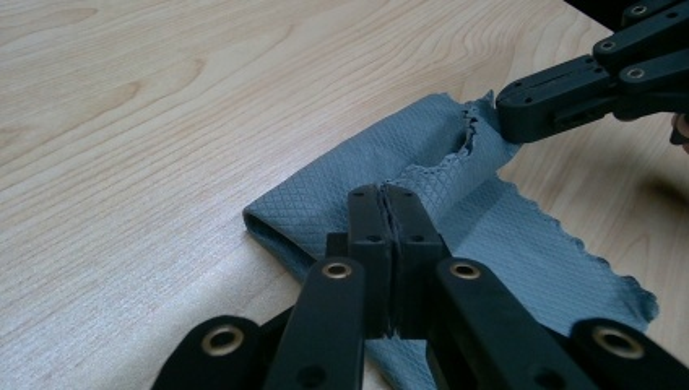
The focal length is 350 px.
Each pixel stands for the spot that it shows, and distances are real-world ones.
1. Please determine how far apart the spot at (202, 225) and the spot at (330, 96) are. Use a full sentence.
The distance of the spot at (202, 225) from the spot at (330, 96) is about 3.8 inches.
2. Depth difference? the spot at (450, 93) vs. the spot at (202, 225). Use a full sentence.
The depth of the spot at (450, 93) exceeds that of the spot at (202, 225) by 3.2 inches.
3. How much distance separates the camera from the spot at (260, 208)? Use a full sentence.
From where the picture was taken, the spot at (260, 208) is about 4.6 inches away.
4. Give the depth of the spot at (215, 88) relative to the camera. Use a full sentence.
From the viewpoint of this photo, the spot at (215, 88) is 6.8 inches away.
